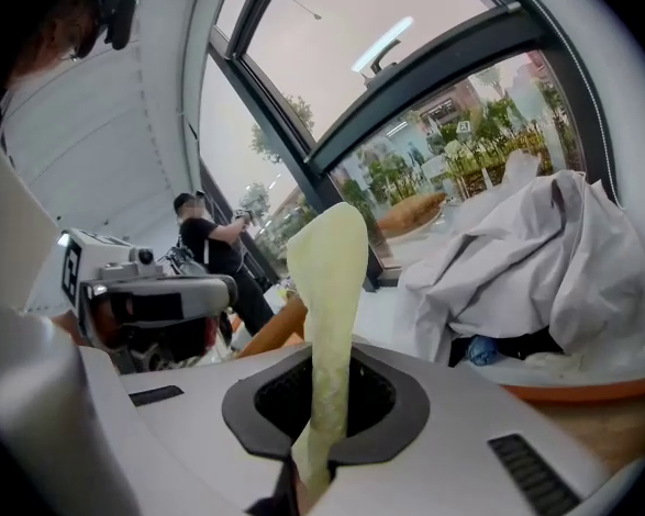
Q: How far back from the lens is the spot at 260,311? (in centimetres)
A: Approx. 104.4cm
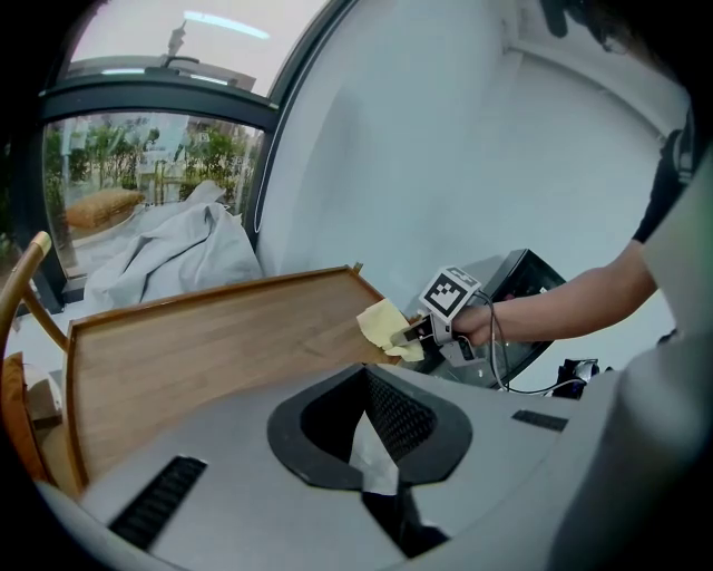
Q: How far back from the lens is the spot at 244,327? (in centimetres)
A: Approx. 24.1cm
